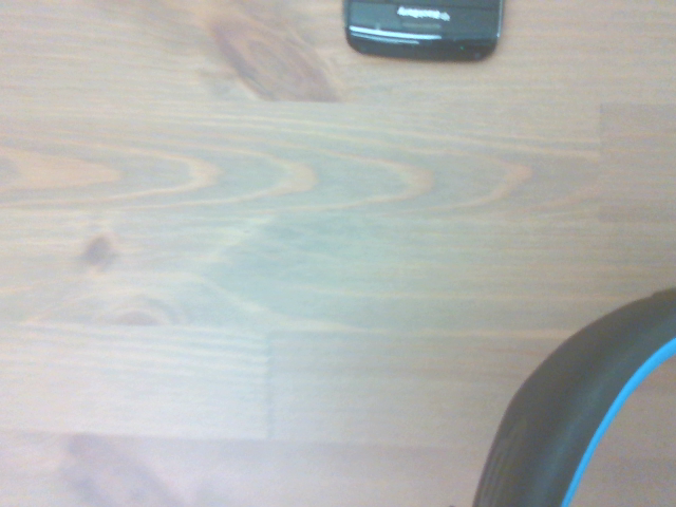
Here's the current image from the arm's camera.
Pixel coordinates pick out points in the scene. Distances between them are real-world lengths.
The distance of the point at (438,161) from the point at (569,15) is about 7.3 cm.
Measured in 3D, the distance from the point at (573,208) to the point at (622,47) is 6.3 cm.
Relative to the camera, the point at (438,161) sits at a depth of 24.8 cm.
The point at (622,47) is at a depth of 24.3 cm.
